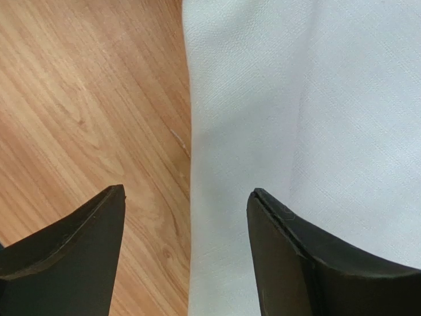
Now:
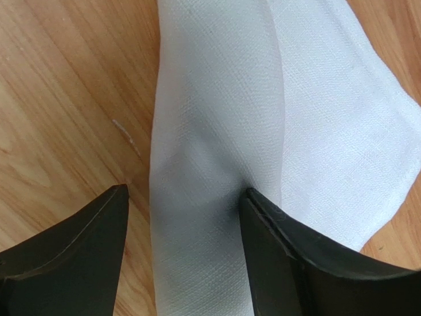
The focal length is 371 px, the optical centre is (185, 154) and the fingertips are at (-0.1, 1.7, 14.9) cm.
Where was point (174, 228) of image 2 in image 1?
[209, 226]
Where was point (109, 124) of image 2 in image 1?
[167, 132]
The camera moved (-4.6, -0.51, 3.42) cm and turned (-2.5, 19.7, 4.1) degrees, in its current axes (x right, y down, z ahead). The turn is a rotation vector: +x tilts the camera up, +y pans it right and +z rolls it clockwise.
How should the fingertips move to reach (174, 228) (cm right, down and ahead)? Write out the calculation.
In image 1: (209, 226)
Lens distortion: small
Without the rotation = (209, 226) rotated by (2.5, -19.7, -4.1) degrees = (84, 214)
Disparity in x = 84 − 174 = -90 px
Pixels from centre = 84 − 185 = -101 px
Depth = (focal length × move right − pixels from centre × move ahead) / disparity = (371 × (-4.6) − (-101) × 3.42) / (-90) = (-1706.6 − (-345.42)) / (-90) = -1361.18 / (-90) = 15.1 cm
Right of the camera = (x − centre x) × depth / focal length = (174 − 185) × 15.1 / 371 = -0.4 cm
Down from the camera = (y − centre y) × depth / focal length = (228 − 154) × 15.1 / 371 = 3.0 cm
From the fingertips = (right, down, depth) − fingertips = (-0.4, 3.0, 15.1) − (-0.1, 1.7, 14.9) = (-0.3, 1.3, 0.2) cm
Between the fingers? yes
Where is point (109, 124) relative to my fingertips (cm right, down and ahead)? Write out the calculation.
In image 1: (167, 132)
Lens distortion: small
Without the rotation = (167, 132) rotated by (2.5, -19.7, -4.1) degrees = (29, 119)
Disparity in x = 29 − 109 = -80 px
Pixels from centre = 29 − 185 = -156 px
Depth = (focal length × move right − pixels from centre × move ahead) / disparity = (371 × (-4.6) − (-156) × 3.42) / (-80) = (-1706.6 − (-533.52)) / (-80) = -1173.08 / (-80) = 14.7 cm
Right of the camera = (x − centre x) × depth / focal length = (109 − 185) × 14.7 / 371 = -3.0 cm
Down from the camera = (y − centre y) × depth / focal length = (124 − 154) × 14.7 / 371 = -1.2 cm
From the fingertips = (right, down, depth) − fingertips = (-3.0, -1.2, 14.7) − (-0.1, 1.7, 14.9) = (-2.9, -2.9, -0.2) cm
Between the fingers? no
